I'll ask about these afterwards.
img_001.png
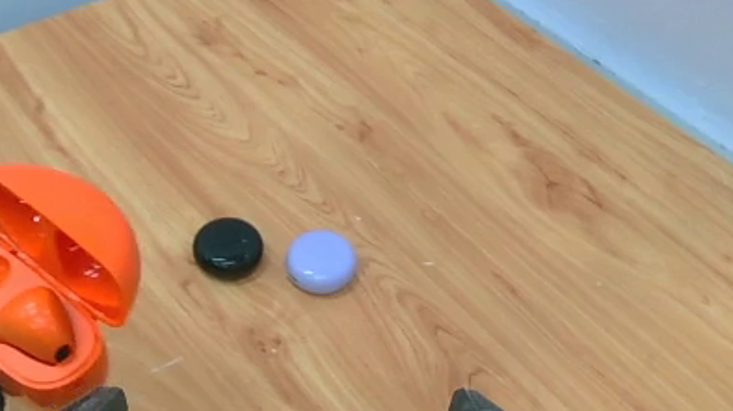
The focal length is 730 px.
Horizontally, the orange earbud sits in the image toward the left.
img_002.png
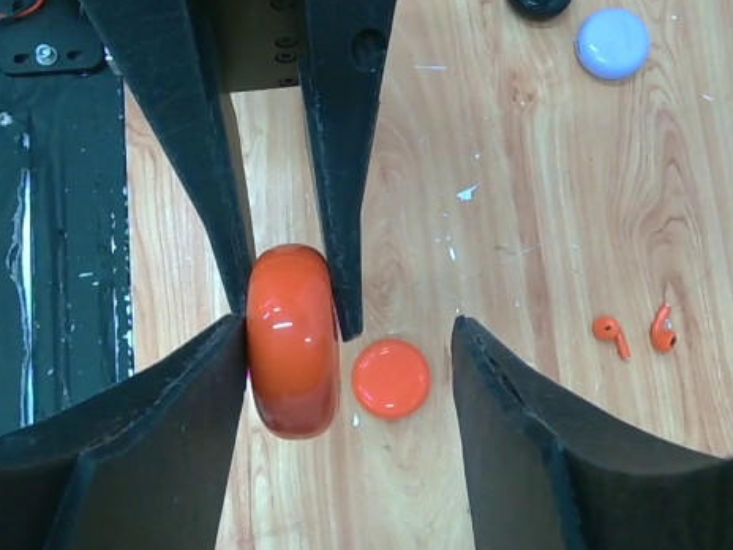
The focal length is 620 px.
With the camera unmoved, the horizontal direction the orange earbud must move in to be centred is left.
